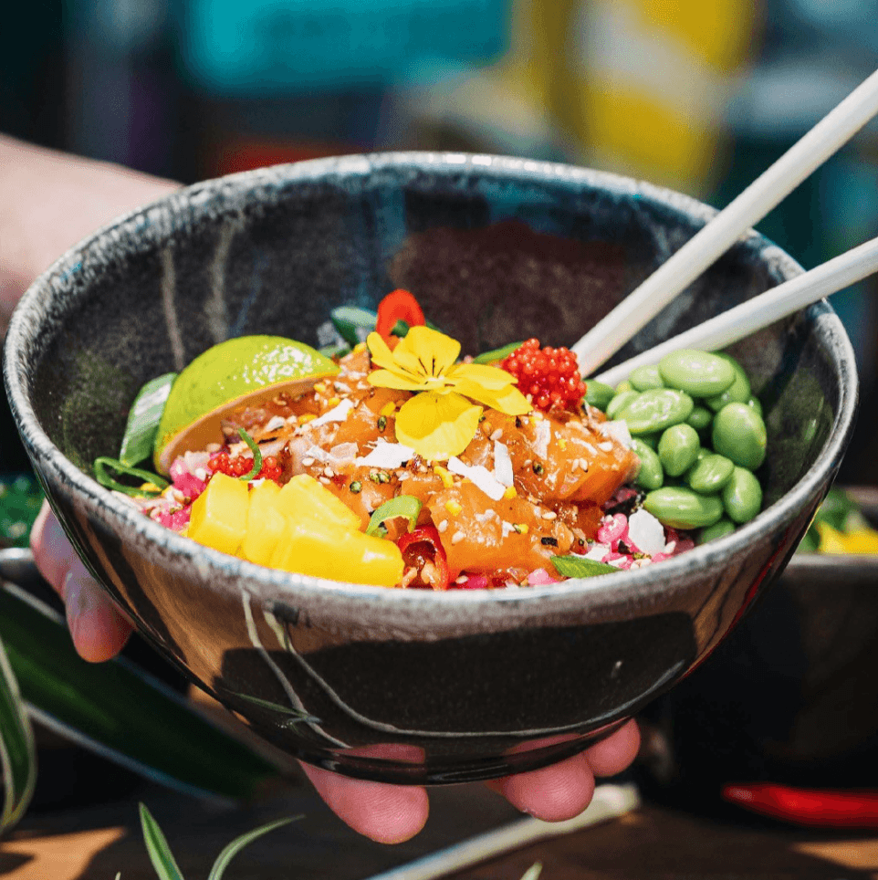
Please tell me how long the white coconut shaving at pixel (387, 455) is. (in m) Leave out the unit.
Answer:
0.012
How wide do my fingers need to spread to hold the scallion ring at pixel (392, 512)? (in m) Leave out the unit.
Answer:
0.007
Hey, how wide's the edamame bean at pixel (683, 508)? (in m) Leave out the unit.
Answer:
0.009
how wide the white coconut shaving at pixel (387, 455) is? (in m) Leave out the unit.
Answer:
0.006
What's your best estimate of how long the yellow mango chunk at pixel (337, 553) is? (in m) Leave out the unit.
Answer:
0.023
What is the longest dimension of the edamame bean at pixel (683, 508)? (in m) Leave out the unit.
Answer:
0.017
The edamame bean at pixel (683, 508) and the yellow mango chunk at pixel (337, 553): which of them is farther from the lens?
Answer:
edamame bean
